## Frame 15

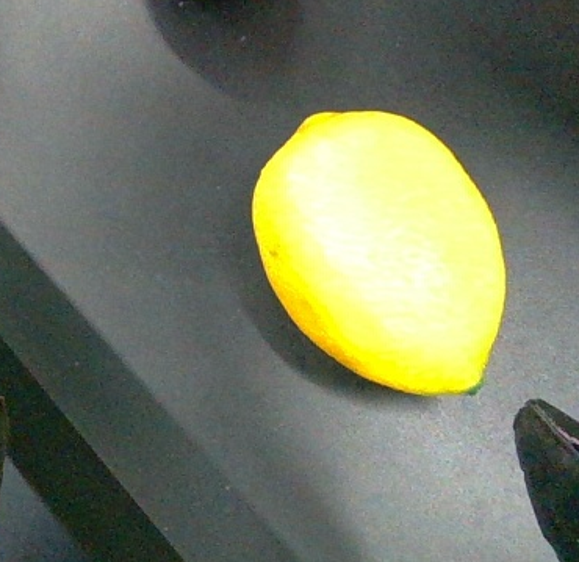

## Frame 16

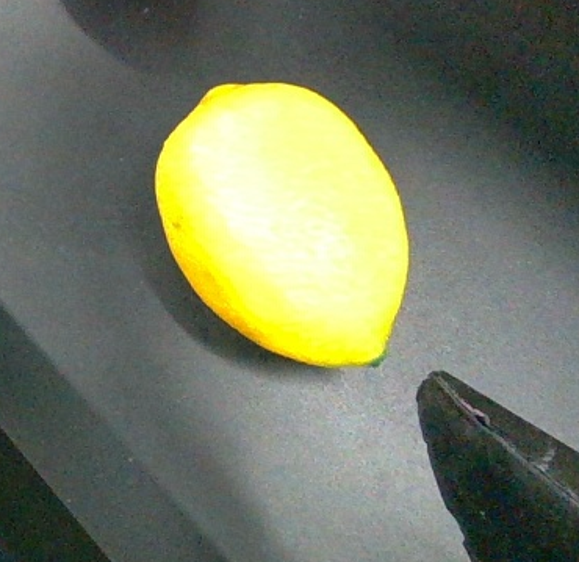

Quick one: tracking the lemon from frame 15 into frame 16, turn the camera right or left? Left
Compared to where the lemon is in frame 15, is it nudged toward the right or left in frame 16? Left
